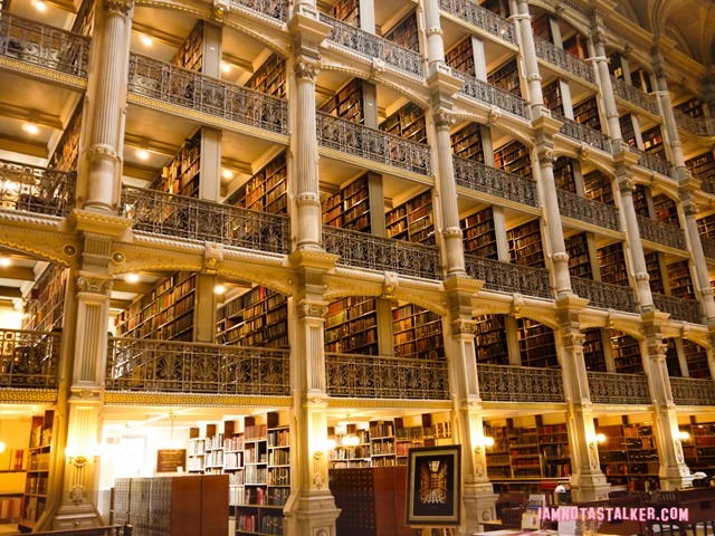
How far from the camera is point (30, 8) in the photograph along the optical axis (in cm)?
999

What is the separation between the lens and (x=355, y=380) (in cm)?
981

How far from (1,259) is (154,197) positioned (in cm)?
363

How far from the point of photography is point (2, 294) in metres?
12.7

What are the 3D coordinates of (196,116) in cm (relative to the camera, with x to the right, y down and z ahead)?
(-235, -221, 936)

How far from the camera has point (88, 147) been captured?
8102mm

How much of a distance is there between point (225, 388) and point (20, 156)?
5.59 m

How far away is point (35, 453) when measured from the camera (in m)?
7.98

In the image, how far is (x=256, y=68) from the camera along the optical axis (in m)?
11.7

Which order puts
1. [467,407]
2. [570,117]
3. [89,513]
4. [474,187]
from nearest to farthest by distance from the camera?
[89,513] → [467,407] → [474,187] → [570,117]

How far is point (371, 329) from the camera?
10.9m

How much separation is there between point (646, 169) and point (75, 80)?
47.3 feet

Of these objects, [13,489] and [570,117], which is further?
[570,117]

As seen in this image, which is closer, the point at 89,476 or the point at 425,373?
the point at 89,476

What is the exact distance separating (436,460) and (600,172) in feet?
45.5

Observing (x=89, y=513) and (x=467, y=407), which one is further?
(x=467, y=407)

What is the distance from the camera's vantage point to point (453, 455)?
429cm

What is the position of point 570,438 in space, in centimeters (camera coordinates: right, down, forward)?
(407, 326, 1228)

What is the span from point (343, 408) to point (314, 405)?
73cm

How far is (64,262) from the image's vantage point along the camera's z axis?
300 inches

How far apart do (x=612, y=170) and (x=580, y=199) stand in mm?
1980

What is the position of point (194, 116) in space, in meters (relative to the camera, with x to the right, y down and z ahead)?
(-2.36, -2.20, 9.34)

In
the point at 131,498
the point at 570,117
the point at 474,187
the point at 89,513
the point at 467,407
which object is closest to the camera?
the point at 89,513
